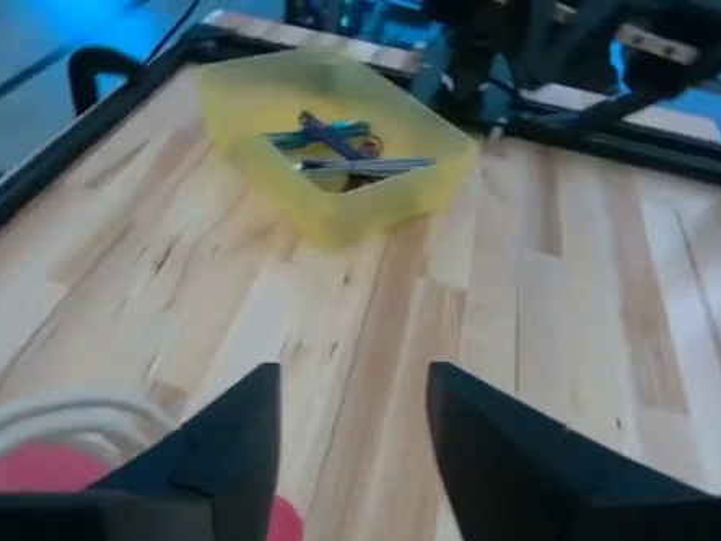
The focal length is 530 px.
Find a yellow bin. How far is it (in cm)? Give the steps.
Location: (261, 88)
Opposite edges: (213, 65), (423, 213)
Span in pixels = √((423 - 213)² + (213 - 65)²) = 257 px
Real span ≈ 27.9 cm
Depth = focal length · real span / span in pixels = 530 · 27.9 / 257 = 57.5 cm
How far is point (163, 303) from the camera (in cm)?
42.3
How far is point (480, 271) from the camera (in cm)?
48.6
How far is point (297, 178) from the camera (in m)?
0.458
